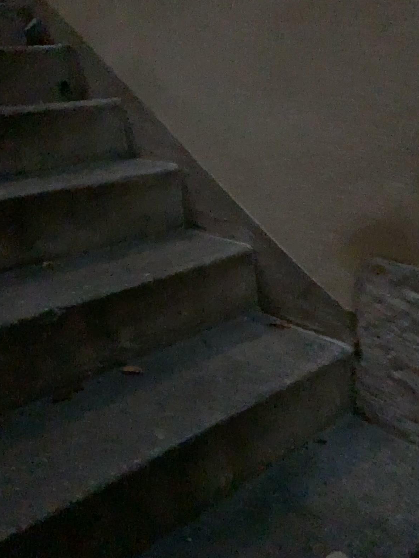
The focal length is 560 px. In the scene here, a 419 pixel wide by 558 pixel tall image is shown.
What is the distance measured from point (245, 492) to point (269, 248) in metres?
0.59

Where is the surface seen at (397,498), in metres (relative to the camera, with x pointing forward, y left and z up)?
(1.06, -0.35, -0.41)

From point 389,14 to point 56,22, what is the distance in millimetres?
1511

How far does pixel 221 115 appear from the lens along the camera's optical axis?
56.3 inches

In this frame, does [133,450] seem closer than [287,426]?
Yes

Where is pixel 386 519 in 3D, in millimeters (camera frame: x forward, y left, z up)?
(1012, -319, -435)

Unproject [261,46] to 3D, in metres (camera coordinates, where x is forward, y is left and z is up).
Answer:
(1.26, -0.12, 0.52)

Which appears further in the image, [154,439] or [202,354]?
[202,354]

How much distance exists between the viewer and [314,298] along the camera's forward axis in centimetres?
133

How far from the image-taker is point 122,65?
1.77 meters

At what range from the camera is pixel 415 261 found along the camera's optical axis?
1.09m

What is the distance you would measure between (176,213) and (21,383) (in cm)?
71

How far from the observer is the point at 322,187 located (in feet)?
4.00

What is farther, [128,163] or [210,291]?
[128,163]

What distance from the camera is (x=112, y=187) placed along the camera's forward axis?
155cm

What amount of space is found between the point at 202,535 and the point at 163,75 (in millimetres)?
1204

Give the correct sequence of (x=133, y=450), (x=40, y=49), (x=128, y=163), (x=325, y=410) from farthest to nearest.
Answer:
(x=40, y=49), (x=128, y=163), (x=325, y=410), (x=133, y=450)

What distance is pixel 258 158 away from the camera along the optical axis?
1353 millimetres

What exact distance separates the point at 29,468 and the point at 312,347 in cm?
66

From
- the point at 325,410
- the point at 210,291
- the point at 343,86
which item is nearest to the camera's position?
the point at 343,86

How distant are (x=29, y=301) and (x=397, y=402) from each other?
2.66ft

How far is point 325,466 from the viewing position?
1158mm

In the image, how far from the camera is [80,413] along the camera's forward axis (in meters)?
1.10
